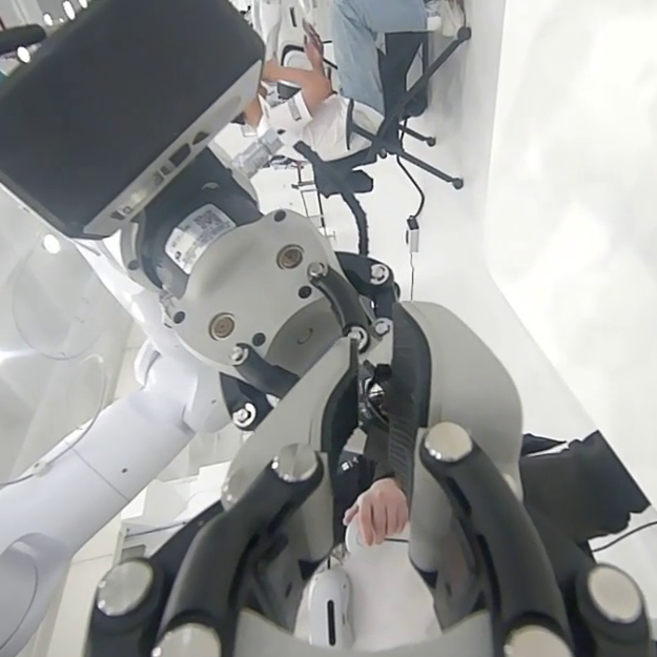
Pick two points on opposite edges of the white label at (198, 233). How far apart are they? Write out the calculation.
Real size ≈ 2.7 cm
Edge pixels: (174, 259), (221, 210)
Size in pixels = sqrt((221 - 174)^2 + (259 - 210)^2) = 68 px
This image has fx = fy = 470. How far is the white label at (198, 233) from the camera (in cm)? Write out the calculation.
Distance = focal length * real size / size in pixels = 470 * 2.7 / 68 = 18.7 cm
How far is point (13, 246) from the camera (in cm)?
522.9
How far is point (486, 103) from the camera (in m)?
2.037
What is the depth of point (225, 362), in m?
0.177
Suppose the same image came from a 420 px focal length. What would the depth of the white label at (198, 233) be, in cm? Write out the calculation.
Distance = focal length * real size / size in pixels = 420 * 2.7 / 68 = 16.7 cm
